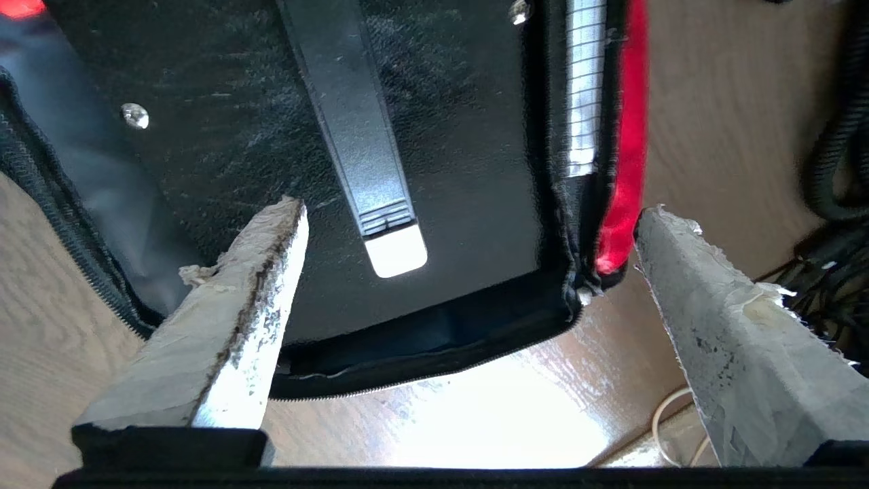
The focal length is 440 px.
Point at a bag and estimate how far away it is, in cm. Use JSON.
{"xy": [445, 121], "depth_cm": 18.3}
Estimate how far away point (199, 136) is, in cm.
16.1
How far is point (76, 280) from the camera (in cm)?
31.4
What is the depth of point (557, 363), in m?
0.50
